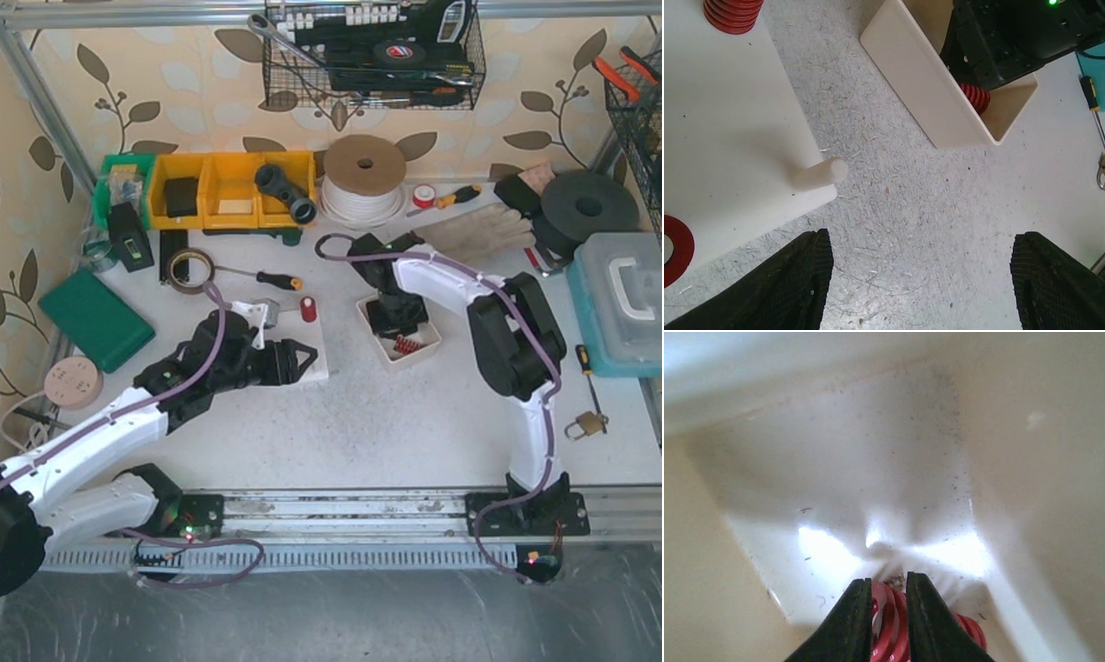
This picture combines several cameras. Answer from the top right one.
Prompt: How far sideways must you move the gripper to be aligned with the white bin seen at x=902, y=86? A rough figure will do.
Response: Left by 2 centimeters.

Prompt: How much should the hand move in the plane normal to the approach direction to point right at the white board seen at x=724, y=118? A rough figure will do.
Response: Left by 12 centimeters, up by 0 centimeters.

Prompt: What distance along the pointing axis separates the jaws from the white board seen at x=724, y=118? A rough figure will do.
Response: 10 centimeters.

